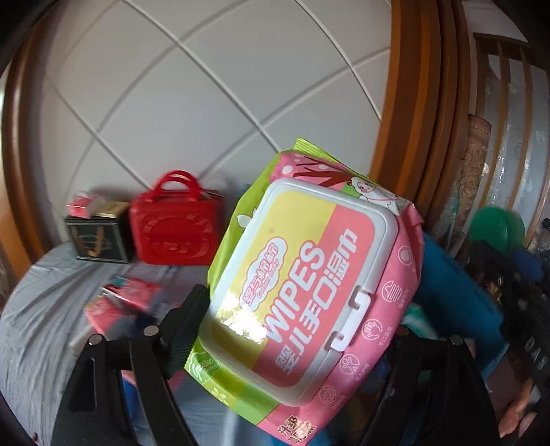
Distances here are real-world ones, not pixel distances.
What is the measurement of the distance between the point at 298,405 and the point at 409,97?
878mm

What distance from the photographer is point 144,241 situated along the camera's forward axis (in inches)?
21.92

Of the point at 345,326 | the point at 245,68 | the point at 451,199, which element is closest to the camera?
the point at 345,326

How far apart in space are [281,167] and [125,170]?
2.409 feet

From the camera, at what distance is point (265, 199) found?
3.90 inches

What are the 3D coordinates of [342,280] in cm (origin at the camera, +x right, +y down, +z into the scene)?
(2.5, 1.8, 7.4)

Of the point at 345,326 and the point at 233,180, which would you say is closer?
the point at 345,326

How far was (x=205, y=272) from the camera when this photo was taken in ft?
2.112

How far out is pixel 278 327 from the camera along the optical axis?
0.077 meters

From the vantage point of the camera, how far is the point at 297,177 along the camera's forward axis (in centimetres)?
10.1

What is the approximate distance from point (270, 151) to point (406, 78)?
1.951 ft

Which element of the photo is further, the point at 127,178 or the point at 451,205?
the point at 451,205

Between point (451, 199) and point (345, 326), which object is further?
point (451, 199)

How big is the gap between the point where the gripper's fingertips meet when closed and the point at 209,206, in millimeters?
481

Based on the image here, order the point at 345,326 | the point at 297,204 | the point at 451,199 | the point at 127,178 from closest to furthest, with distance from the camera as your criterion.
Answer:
the point at 345,326 → the point at 297,204 → the point at 127,178 → the point at 451,199

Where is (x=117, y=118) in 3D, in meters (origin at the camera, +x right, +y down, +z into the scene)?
(-0.526, -0.379, 0.482)

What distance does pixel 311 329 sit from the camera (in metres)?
0.072

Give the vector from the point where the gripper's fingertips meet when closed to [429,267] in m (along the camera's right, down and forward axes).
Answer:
(0.348, 0.045, 0.249)

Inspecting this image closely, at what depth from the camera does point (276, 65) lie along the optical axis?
0.524 meters

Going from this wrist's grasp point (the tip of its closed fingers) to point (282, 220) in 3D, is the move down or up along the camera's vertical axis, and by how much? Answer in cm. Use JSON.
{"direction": "up", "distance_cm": 4.0}

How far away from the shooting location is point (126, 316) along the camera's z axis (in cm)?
39.3

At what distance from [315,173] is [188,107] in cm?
64.2

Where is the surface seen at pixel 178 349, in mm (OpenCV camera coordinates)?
(-39, 47, 69)

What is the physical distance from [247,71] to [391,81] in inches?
19.80

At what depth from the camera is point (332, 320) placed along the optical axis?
0.071m

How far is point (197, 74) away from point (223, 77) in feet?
0.275

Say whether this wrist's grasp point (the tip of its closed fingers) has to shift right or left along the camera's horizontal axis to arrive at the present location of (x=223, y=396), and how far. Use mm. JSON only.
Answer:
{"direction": "left", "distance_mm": 27}
